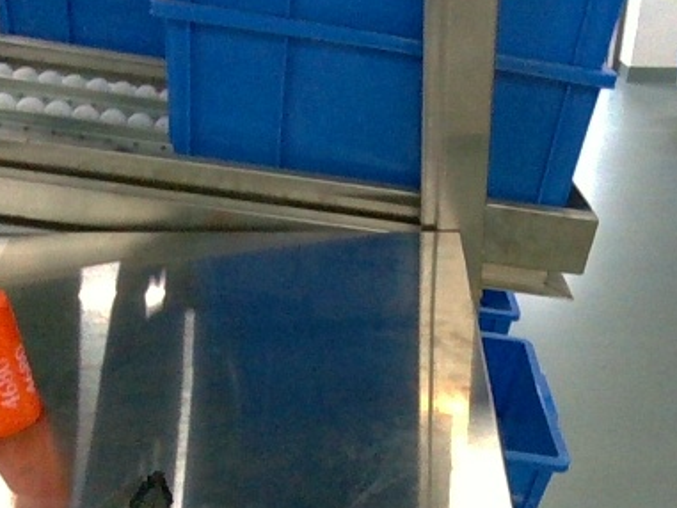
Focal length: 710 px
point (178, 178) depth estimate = 78.5cm.
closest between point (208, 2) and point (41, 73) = Point (208, 2).
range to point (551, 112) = 75.9cm.
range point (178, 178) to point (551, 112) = 40.2cm.
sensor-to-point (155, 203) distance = 76.1cm.
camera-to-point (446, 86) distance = 67.2cm.
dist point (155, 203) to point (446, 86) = 32.0cm.
